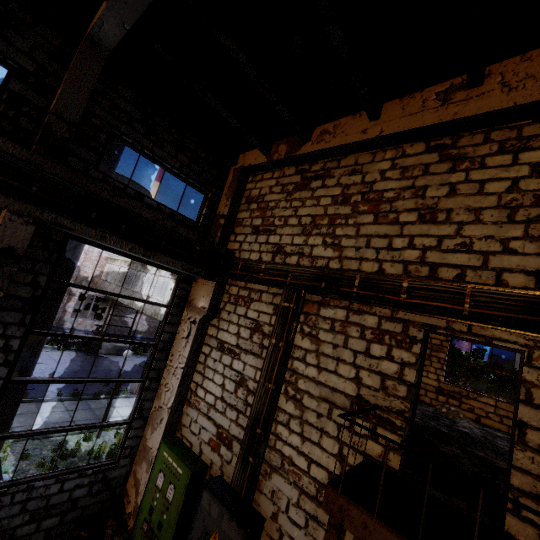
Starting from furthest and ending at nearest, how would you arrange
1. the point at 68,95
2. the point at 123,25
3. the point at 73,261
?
the point at 73,261 > the point at 68,95 > the point at 123,25

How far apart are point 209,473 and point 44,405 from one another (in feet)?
34.5

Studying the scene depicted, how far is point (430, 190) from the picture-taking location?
16.3 ft

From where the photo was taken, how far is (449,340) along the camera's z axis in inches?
463

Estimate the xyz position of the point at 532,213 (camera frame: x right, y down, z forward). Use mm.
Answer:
(3858, -824, 3963)

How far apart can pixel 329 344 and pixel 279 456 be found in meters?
2.36

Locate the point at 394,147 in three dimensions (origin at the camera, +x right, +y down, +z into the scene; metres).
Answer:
(2.63, -2.59, 5.70)

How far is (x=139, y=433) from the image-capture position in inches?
285

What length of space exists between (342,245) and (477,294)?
248 cm

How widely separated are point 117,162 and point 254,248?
428 centimetres

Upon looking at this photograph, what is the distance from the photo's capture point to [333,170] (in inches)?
257

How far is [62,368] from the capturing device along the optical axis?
648 inches

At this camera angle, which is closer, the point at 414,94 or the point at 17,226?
the point at 17,226

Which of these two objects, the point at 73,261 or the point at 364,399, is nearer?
the point at 364,399

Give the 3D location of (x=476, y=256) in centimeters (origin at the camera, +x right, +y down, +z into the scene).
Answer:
(324, -22, 423)

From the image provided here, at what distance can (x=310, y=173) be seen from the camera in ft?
22.9

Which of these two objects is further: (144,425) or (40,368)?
(40,368)

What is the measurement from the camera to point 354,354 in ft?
16.1

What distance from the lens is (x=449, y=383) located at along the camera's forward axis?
37.3 ft

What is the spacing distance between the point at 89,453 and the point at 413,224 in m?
12.5

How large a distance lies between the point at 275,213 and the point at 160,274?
12177mm

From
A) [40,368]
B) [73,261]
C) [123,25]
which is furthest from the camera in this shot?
[40,368]

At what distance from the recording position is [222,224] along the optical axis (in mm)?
8008
